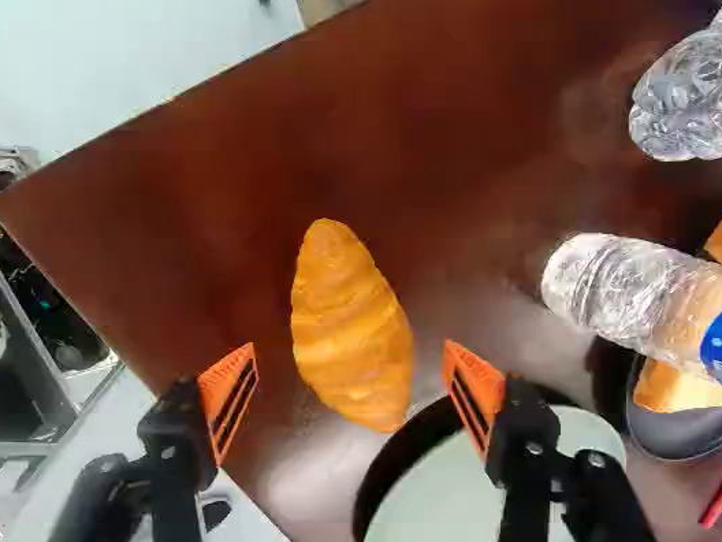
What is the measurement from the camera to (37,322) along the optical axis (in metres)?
0.714

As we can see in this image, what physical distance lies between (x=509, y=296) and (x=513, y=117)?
112 millimetres

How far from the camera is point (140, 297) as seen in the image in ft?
0.565

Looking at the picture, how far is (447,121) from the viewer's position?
0.186 metres

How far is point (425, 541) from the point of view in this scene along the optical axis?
0.887ft

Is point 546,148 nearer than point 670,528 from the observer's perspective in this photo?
Yes

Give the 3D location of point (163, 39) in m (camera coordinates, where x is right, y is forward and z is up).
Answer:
(-0.422, 0.708, 0.493)

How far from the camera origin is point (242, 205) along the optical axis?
0.566 feet

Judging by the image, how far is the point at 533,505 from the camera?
0.308 ft

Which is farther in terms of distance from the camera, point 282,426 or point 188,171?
point 282,426

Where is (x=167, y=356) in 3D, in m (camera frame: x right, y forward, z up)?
(-0.113, 0.184, -0.050)

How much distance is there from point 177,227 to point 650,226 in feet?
1.023

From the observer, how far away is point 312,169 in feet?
0.578

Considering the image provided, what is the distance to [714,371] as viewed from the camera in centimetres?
14.2

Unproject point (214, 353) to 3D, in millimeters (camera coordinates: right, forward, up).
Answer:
(-88, 190, -50)

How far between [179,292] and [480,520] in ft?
1.035

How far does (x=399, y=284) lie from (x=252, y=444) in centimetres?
14.7

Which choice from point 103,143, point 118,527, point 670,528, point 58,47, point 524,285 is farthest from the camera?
point 58,47

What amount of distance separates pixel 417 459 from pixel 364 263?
0.157 metres

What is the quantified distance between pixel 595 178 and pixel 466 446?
210 mm

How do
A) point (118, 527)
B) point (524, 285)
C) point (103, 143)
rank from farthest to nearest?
point (524, 285), point (103, 143), point (118, 527)

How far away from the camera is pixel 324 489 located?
23.6 cm

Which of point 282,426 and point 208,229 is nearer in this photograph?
point 208,229
